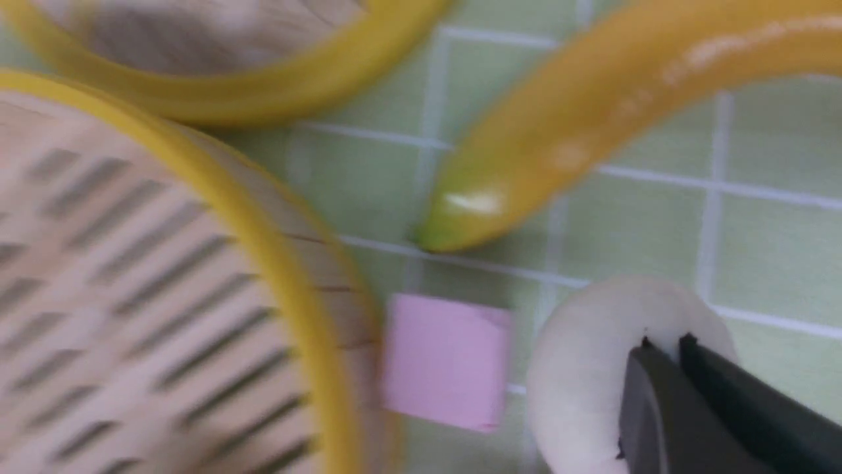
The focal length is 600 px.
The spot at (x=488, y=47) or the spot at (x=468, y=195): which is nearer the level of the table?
The spot at (x=488, y=47).
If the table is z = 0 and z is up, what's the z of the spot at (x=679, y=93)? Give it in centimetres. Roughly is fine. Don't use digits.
Three centimetres.
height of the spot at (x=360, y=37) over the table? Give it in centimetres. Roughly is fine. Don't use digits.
Two centimetres.
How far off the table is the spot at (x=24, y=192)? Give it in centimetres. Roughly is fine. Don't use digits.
Three centimetres.
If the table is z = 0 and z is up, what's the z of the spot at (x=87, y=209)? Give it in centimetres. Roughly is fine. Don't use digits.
Three centimetres.
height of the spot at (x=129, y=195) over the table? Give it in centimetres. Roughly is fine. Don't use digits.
Three centimetres.
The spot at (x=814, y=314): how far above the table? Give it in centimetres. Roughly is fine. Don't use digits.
Zero centimetres.
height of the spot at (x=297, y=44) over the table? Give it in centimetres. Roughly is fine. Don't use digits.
Two centimetres.
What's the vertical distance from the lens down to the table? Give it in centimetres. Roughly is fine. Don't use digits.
Twenty-one centimetres.
